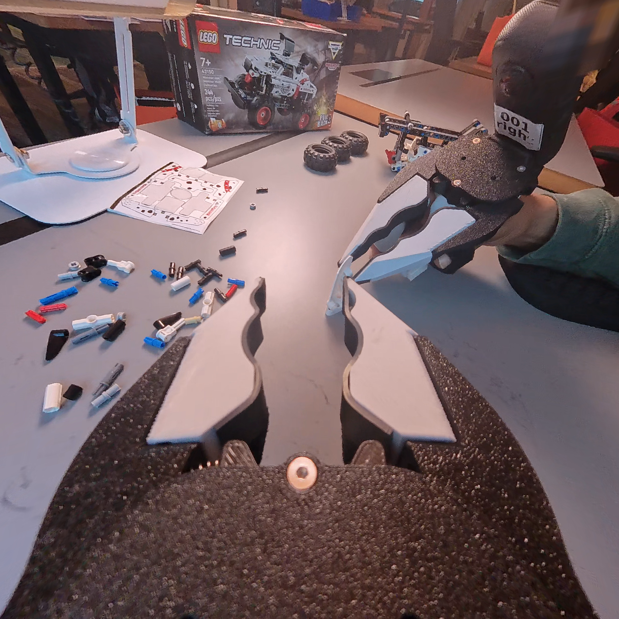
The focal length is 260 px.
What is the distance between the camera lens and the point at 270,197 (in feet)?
1.166

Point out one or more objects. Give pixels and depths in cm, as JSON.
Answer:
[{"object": "Lego box", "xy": [261, 73], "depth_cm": 42.2}, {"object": "sticker sheet", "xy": [181, 197], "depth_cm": 31.4}]

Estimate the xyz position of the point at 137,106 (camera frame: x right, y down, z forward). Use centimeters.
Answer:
(-106.4, -125.8, 161.0)

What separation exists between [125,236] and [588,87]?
10.973ft

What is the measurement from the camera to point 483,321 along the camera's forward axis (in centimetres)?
26.8

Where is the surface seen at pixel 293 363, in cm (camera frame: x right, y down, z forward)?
(-1.2, 4.3, 20.6)

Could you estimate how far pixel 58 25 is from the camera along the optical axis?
101.0cm

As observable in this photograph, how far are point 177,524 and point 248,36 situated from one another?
56.0 centimetres

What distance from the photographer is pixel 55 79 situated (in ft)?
4.248

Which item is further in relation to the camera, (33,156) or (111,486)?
(33,156)

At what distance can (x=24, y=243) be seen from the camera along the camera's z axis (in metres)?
0.240

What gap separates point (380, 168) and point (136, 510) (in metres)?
0.539

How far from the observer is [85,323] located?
19.3 centimetres

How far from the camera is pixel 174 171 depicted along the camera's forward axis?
1.128ft

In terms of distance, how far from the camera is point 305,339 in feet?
0.727

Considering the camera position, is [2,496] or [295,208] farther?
[295,208]

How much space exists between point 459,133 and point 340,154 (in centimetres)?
19.5

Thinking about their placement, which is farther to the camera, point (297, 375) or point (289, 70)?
point (289, 70)
